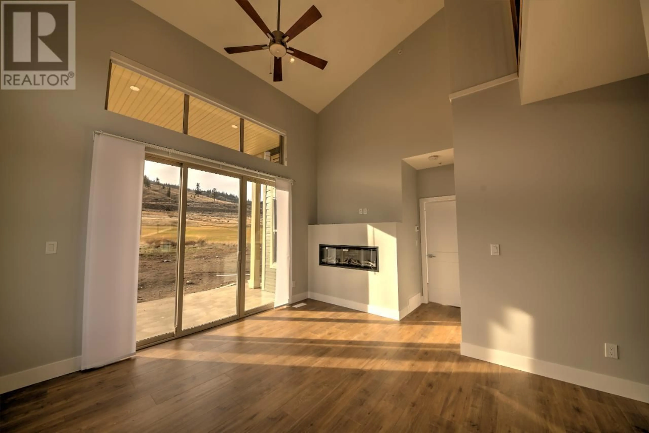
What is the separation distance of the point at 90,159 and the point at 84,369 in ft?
7.24

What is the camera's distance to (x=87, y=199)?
2.67 m

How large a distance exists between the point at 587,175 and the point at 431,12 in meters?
3.55

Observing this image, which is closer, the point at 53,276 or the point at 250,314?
the point at 53,276

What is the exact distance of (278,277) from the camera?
4660 mm

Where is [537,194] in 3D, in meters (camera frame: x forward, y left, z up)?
(2.49, -2.15, 0.23)

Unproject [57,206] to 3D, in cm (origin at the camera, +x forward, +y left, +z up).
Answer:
(251, 272, 10)

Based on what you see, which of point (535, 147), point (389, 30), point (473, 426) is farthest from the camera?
point (389, 30)

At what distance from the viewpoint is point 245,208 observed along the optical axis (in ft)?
13.8

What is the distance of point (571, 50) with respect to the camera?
184cm

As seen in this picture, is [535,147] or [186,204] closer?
[535,147]

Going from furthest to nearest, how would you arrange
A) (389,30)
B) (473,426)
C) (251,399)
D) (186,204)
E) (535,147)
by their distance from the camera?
1. (389,30)
2. (186,204)
3. (535,147)
4. (251,399)
5. (473,426)

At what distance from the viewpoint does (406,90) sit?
446 centimetres

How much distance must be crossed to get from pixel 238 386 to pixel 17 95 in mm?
3485

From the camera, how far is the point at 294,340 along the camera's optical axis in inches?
130

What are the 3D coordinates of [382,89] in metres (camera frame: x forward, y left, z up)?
(4.79, -1.14, 2.47)

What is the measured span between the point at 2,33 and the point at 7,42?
0.07 meters

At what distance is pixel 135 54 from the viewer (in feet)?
10.00

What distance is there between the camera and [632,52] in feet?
6.07

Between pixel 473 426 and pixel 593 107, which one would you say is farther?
pixel 593 107

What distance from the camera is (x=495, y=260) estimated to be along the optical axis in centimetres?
268

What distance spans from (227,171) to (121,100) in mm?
1502

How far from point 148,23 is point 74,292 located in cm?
336
